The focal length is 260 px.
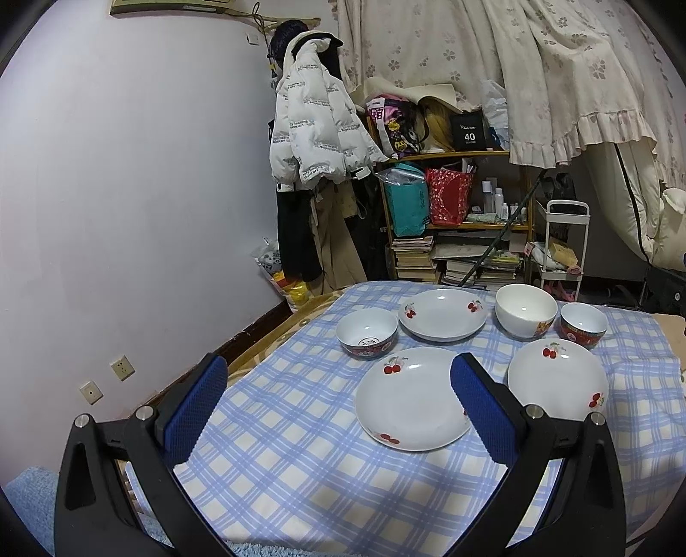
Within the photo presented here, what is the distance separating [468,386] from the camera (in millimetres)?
87

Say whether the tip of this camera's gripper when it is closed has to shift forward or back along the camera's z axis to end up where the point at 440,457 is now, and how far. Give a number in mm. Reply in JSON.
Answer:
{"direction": "forward", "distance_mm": 130}

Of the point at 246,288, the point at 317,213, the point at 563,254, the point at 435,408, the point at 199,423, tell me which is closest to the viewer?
the point at 199,423

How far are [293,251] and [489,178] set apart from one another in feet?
3.325

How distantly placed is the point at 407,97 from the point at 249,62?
966 millimetres

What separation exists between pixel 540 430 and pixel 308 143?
0.973 m

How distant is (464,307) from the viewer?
21.27 inches

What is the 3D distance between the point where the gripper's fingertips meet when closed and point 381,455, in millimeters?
258

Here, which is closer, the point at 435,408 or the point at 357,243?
the point at 435,408

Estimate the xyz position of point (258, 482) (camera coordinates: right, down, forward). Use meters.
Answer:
(-0.108, 0.271, 0.263)

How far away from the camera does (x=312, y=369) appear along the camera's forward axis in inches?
18.38

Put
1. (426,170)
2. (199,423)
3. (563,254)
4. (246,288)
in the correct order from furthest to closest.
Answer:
(246,288), (426,170), (563,254), (199,423)

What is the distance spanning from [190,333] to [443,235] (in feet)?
4.253

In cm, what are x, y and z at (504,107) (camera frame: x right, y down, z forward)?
(66.0, -68.9, 74.0)

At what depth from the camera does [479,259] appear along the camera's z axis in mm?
1031

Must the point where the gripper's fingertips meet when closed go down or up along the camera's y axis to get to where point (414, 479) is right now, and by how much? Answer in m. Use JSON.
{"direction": "down", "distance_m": 0.207}

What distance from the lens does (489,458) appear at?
237mm

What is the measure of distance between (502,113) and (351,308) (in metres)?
0.979

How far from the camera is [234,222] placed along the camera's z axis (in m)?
1.228

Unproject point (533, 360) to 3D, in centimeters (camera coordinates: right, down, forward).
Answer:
(32.2, 13.7, 33.9)

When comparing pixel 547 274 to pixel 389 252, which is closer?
pixel 547 274

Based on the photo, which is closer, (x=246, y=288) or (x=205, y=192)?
(x=205, y=192)

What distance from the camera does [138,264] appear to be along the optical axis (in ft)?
2.855

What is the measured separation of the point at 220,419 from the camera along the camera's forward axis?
1.239 feet

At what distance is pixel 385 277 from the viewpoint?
139.3cm

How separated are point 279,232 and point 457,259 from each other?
2.830 feet

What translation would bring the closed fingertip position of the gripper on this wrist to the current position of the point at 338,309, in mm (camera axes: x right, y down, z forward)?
(-3, 42, 544)
